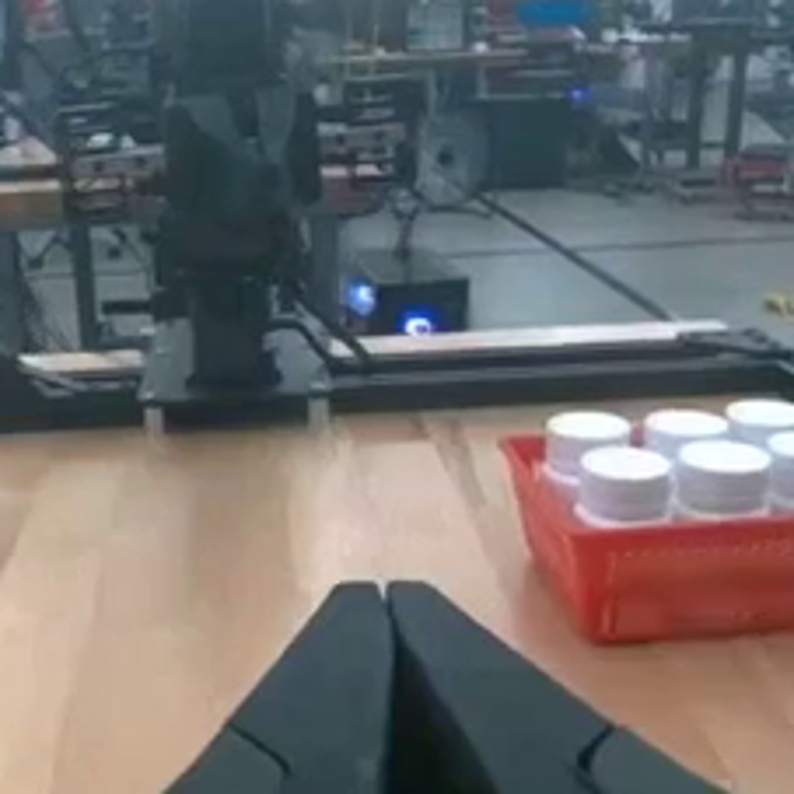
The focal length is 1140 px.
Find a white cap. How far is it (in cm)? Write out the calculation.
Location: (620, 473)
Edge pixels: (578, 484), (669, 484)
Apparent span = 669 - 578 = 91 px
True span: about 3.5 cm
Depth = focal length * true span / apparent span = 1140 * 3.5 / 91 = 43.8 cm
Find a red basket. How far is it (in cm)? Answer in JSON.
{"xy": [767, 575], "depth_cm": 45.8}
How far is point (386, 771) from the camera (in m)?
0.071
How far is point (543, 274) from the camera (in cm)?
443.0
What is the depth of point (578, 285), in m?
4.254
